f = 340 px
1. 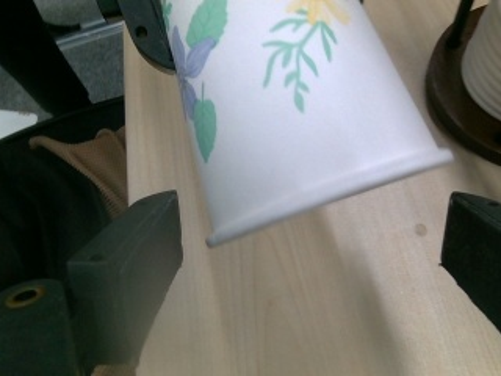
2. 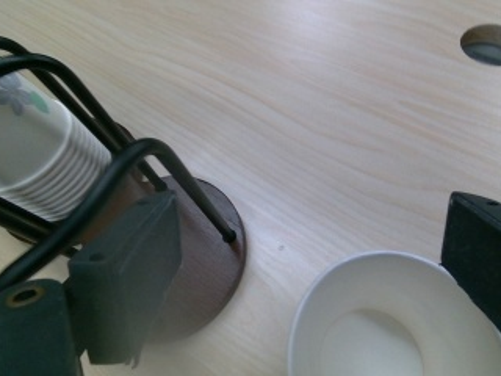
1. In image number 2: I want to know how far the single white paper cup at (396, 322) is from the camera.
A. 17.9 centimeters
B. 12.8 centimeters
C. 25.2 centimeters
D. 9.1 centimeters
A
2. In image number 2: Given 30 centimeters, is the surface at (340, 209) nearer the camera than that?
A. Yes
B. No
A
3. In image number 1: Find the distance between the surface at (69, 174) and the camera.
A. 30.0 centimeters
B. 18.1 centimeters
A
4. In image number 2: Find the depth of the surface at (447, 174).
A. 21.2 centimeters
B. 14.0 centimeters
A
